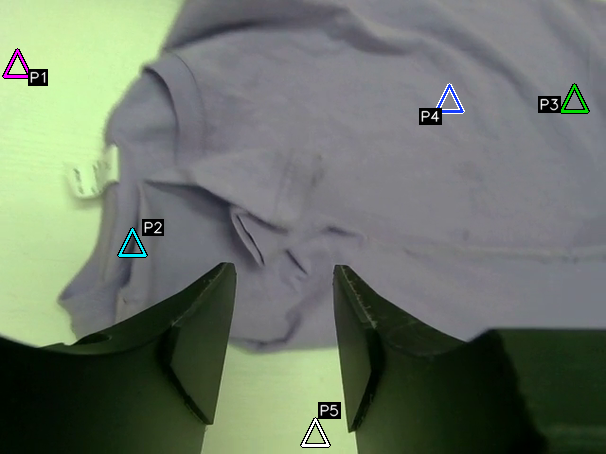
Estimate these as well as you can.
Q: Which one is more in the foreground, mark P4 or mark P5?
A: Mark P5
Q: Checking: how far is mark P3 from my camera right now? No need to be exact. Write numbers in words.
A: Thirty-eight centimetres
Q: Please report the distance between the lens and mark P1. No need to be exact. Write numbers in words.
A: Twenty-four centimetres
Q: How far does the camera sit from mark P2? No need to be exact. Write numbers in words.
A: Twenty-five centimetres
